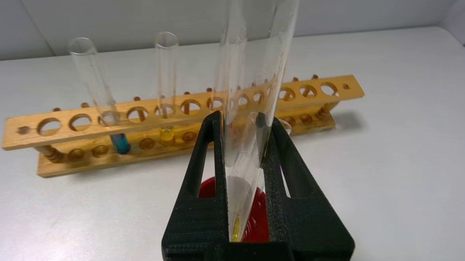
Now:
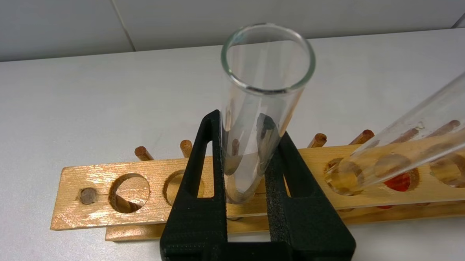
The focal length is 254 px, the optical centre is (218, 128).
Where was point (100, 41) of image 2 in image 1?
[25, 48]
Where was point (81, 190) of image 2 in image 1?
[19, 128]
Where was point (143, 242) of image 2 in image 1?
[65, 175]
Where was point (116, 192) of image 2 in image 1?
[41, 129]
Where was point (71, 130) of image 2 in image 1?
[5, 113]
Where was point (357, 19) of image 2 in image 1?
[211, 32]
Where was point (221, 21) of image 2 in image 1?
[119, 34]
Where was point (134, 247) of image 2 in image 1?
[58, 179]
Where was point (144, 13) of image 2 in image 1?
[59, 28]
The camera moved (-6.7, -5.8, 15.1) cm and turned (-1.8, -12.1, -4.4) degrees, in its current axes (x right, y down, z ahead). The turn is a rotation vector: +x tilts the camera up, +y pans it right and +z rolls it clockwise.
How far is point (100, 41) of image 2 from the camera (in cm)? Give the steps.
Match in image 1: (25, 48)
Lens distortion: small
Corrected for the turn = (25, 48) rotated by (1.8, 12.1, 4.4) degrees = (103, 38)
Parallax in x = 103 − 100 = 3 px, too small to triangulate
Depth ≈ 31.4 cm
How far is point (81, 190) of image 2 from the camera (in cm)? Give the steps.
Match in image 1: (19, 128)
Lens distortion: small
Corrected for the turn = (19, 128) rotated by (1.8, 12.1, 4.4) degrees = (95, 109)
Parallax in y = 109 − 190 = -81 px
Pixels from centre = 109 − 128 = -19 px
Depth = (focal length × move down − pixels from centre × move ahead) / parallax = (254 × (-5.8) − (-19) × 15.1) / (-81) = (-1473.2 − (-286.9)) / (-81) = -1186.3 / (-81) = 14.6 cm
